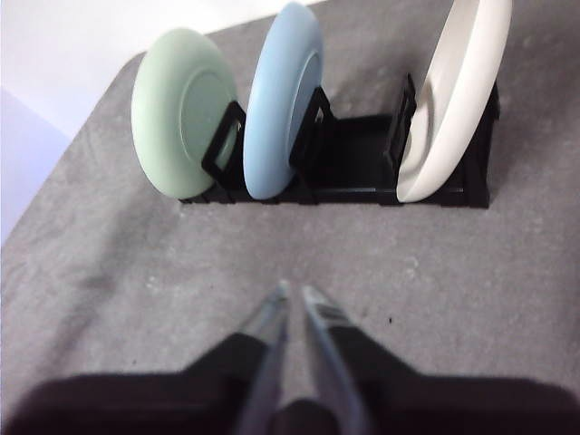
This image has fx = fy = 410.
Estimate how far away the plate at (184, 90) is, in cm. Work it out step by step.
Real span ≈ 18.2 cm
Opposite edges: (158, 189), (200, 34)
Span in the image = √((200 − 158)² + (189 − 34)²) = 161 px
Depth = focal length × real span ÷ span in the image = 410 × 18.2 ÷ 161 = 46.3 cm
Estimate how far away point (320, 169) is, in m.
0.47
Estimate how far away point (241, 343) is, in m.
0.09
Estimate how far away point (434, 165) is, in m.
0.28
